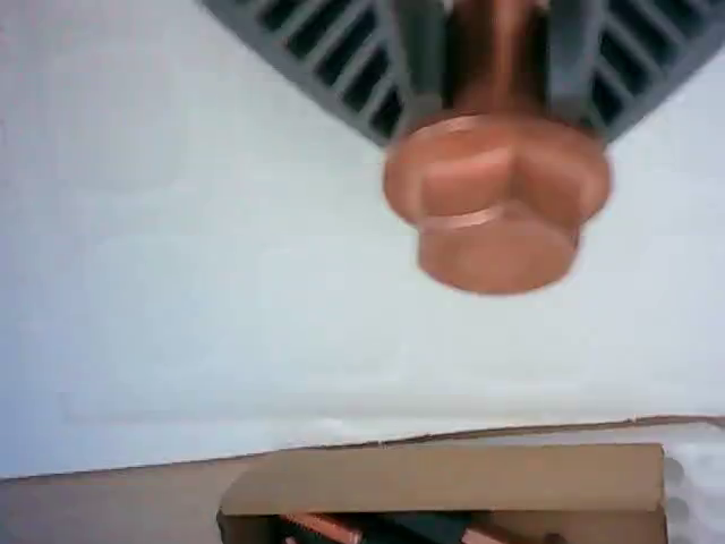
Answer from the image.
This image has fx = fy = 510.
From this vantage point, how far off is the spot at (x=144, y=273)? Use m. Looks like 0.282 m.
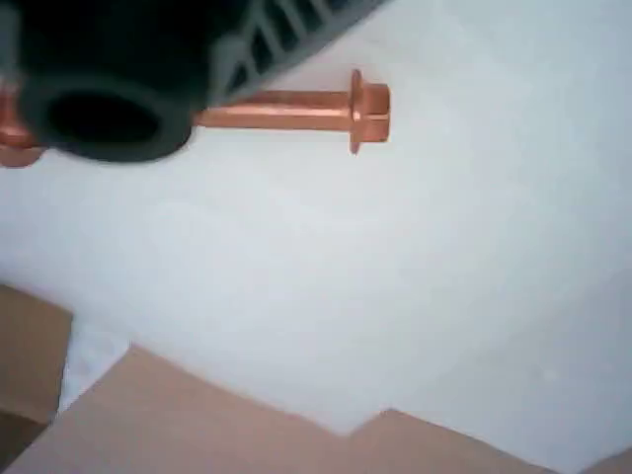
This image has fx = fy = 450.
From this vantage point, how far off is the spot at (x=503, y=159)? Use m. Looks like 0.142 m.
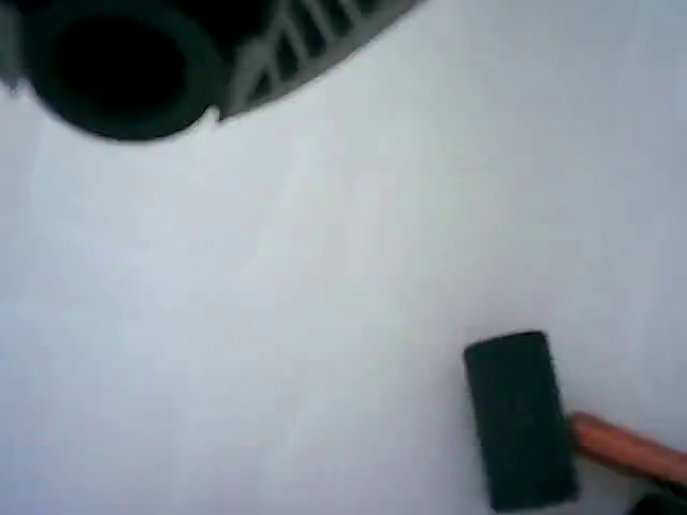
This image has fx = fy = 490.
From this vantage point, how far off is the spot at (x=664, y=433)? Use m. Looks like 0.264 m.
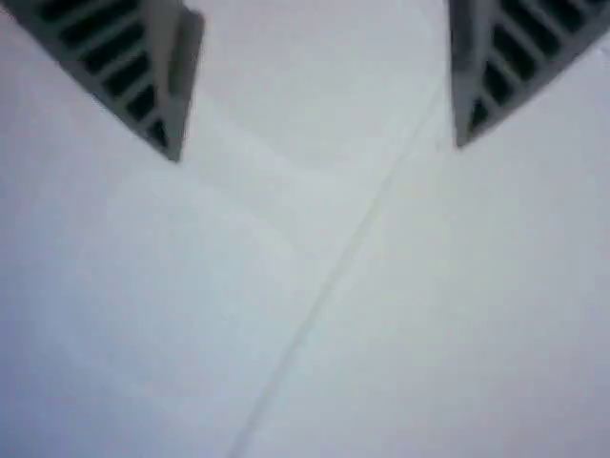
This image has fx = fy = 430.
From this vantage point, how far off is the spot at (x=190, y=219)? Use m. Looks like 0.231 m.
